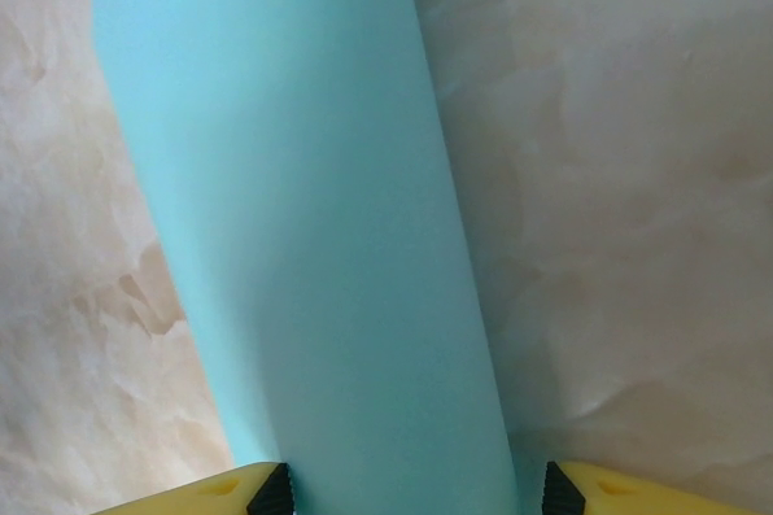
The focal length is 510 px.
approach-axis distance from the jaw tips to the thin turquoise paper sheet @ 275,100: 0.014m
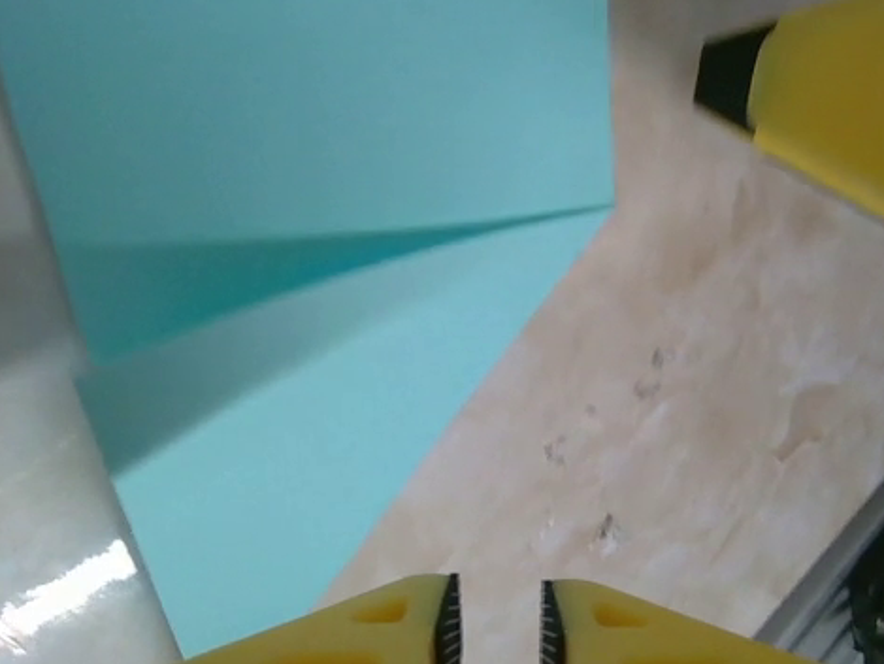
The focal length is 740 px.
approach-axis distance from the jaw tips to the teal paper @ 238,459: 0.045m
